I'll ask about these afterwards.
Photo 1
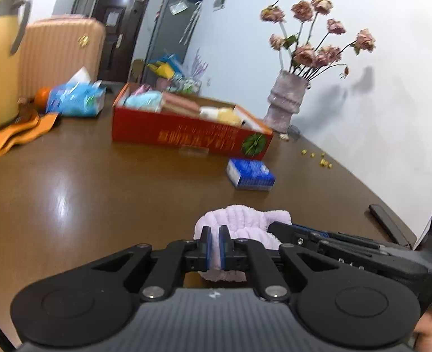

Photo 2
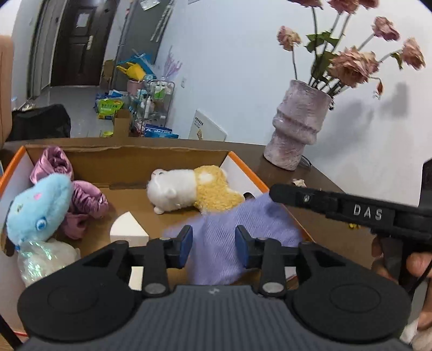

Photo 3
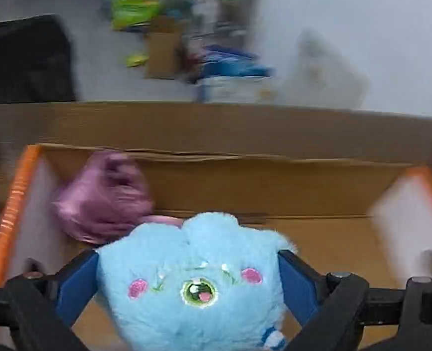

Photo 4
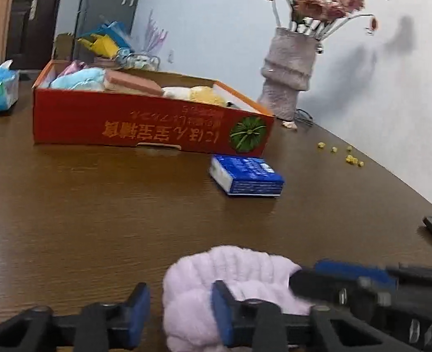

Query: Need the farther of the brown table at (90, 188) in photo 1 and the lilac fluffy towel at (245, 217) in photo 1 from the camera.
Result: the brown table
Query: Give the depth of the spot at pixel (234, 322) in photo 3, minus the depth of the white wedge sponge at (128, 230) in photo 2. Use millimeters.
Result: -78 mm
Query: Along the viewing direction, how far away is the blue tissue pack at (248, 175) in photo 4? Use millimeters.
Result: 339 mm
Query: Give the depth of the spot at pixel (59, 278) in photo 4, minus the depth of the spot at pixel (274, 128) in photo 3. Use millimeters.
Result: -266 mm
